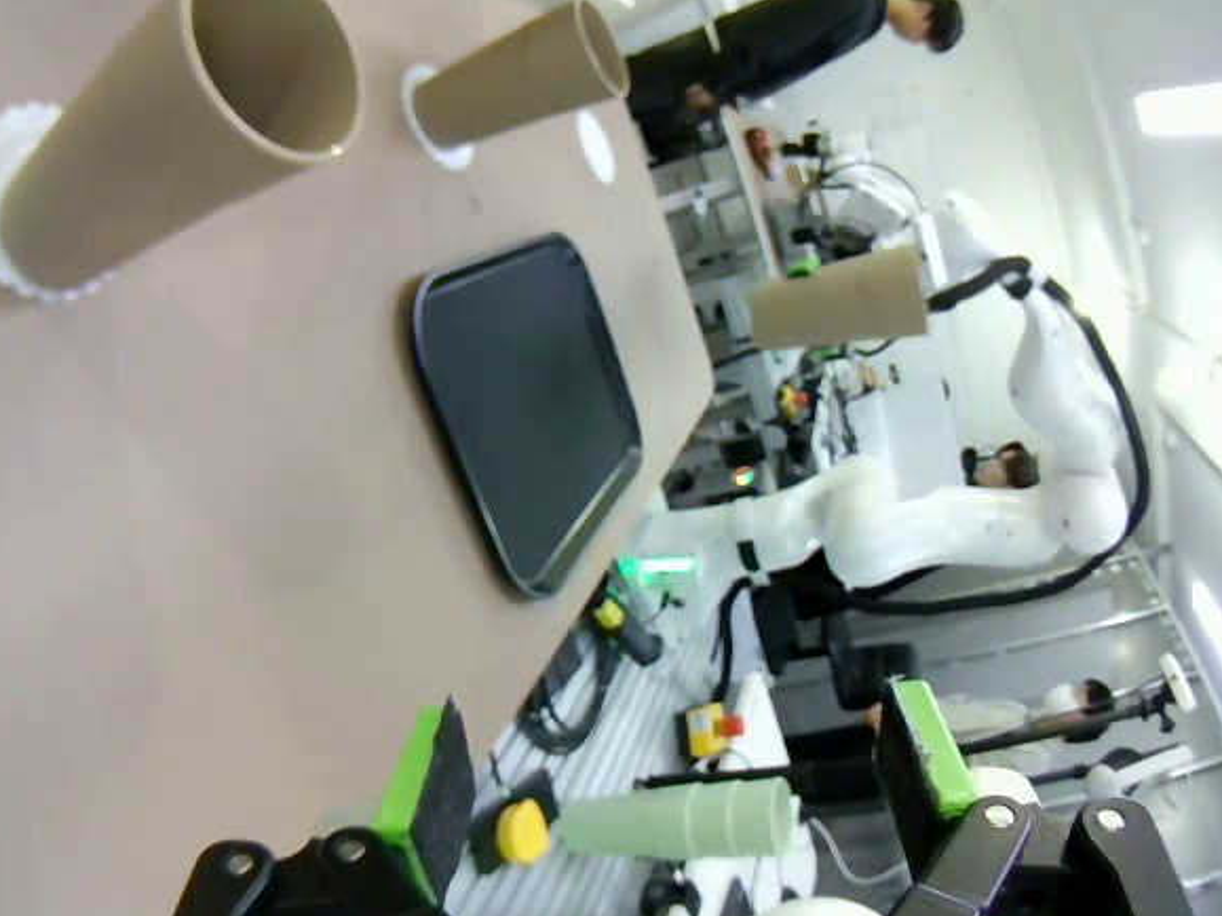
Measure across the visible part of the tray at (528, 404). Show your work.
Real size ~ 26.3 cm
Edge pixels: (481, 259), (581, 553)
Size in the image = sqrt((581 - 481)**2 + (553 - 259)**2) = 311 px
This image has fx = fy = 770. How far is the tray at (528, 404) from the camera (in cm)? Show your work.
Distance from the camera = focal length * real size / size in the image = 770 * 26.3 / 311 = 65.1 cm
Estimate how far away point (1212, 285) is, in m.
2.720
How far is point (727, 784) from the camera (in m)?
0.761
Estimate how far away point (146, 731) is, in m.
0.275
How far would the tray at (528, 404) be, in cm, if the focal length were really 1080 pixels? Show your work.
Distance from the camera = focal length * real size / size in the image = 1080 * 26.3 / 311 = 91.3 cm
